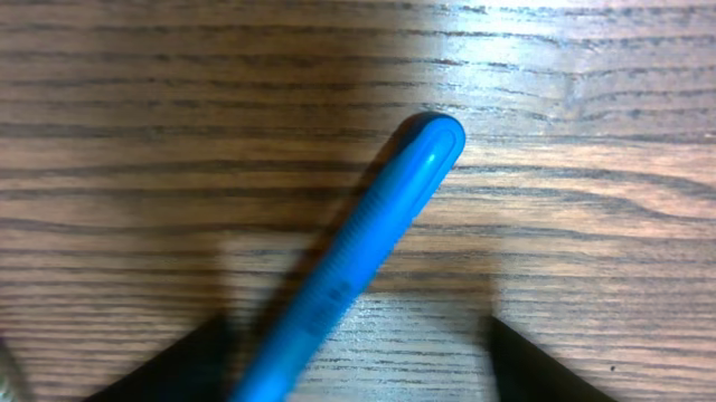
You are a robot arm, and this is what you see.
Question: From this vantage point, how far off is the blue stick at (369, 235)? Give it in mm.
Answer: Somewhere near 70 millimetres.

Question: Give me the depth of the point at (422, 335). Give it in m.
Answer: Its depth is about 0.097 metres.

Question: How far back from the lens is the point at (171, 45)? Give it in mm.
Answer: Maybe 73 millimetres.

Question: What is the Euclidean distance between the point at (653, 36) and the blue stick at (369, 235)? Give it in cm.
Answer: Around 6.8 centimetres.

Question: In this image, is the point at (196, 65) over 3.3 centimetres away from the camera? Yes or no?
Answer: Yes

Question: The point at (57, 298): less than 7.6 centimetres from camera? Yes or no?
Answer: No

